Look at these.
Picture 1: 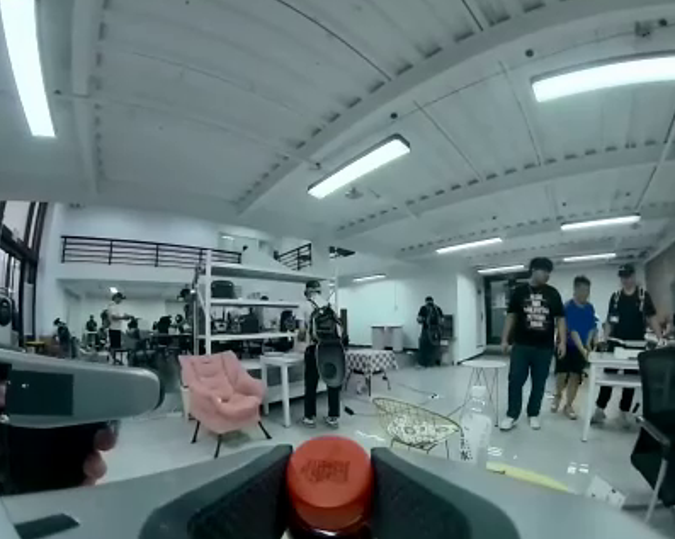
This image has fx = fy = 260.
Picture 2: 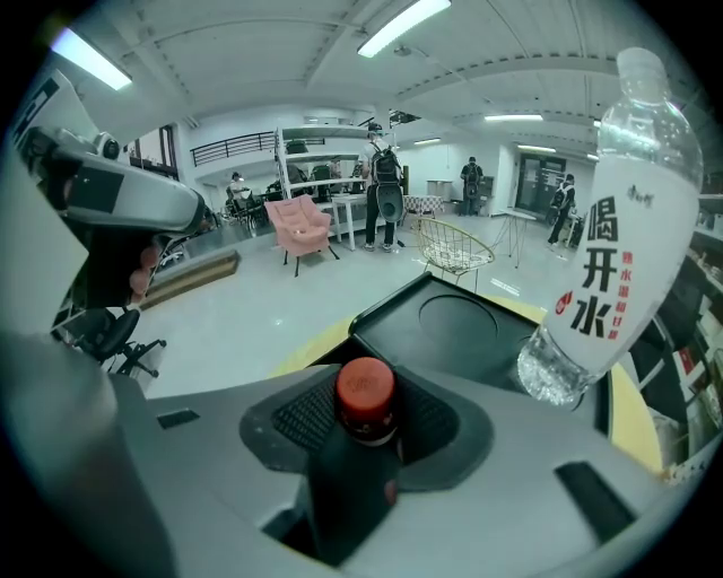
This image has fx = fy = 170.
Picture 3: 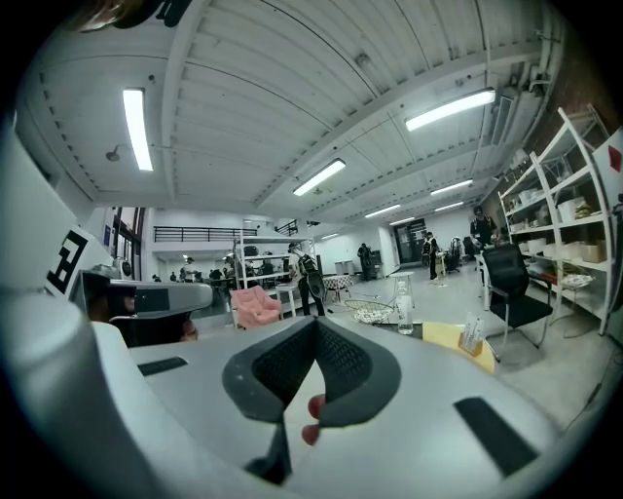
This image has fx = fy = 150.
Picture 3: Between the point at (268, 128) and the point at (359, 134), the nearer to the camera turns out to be the point at (268, 128).
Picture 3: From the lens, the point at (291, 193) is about 11.7ft away.
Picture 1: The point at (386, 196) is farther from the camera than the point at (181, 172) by 3.0ft.
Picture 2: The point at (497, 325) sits 0.5ft from the camera.
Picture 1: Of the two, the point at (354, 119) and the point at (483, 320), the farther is the point at (483, 320).
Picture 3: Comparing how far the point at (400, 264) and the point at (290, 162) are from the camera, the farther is the point at (400, 264).
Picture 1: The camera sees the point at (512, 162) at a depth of 8.6ft.
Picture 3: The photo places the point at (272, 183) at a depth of 9.8ft.
